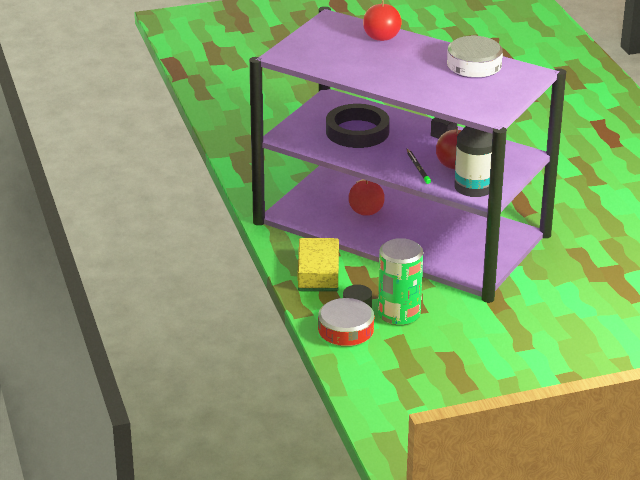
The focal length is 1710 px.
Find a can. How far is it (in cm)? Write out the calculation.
Position in the image: (400, 281)
Endpoints: (399, 325), (401, 238)
Size in pixels = √((401 − 399)² + (325 − 238)²) = 87 px
Actual size ≈ 13.4 cm
Distance = focal length × actual size / size in pixels = 1710 × 13.4 / 87 = 263.4 cm
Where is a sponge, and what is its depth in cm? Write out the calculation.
Position in the image: (318, 264)
Endpoints: (298, 265), (338, 265)
Size in pixels = 338 − 298 = 40 px
Actual size ≈ 6.3 cm
Distance = focal length × actual size / size in pixels = 1710 × 6.3 / 40 = 269.3 cm
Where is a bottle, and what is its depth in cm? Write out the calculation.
Position in the image: (473, 162)
Endpoints: (456, 160), (490, 163)
Size in pixels = √((490 − 456)² + (163 − 160)²) = 34 px
Actual size ≈ 5.2 cm
Distance = focal length × actual size / size in pixels = 1710 × 5.2 / 34 = 261.5 cm
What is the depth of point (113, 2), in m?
5.511
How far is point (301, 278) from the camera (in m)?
2.675
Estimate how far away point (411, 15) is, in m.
3.508
